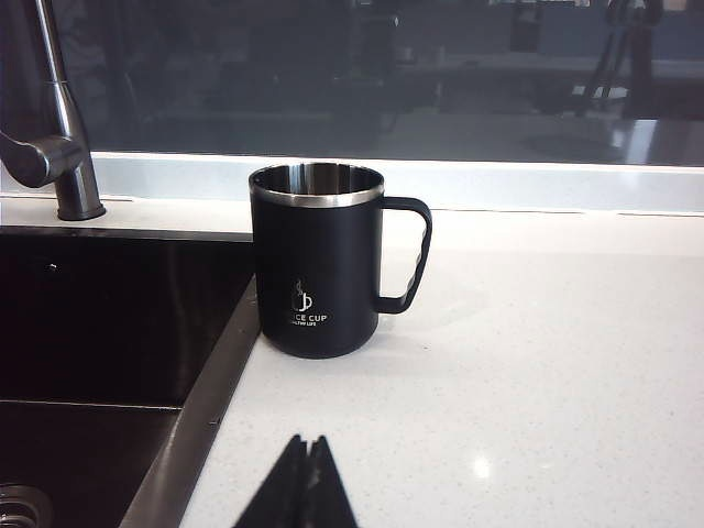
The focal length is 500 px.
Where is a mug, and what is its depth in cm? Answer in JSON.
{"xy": [316, 265], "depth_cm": 29.1}
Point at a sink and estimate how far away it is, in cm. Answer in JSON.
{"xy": [197, 408], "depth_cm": 27.3}
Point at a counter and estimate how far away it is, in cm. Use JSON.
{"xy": [550, 363], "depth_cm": 32.1}
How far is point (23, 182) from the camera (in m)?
0.482
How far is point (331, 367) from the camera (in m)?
0.313
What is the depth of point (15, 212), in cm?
56.5
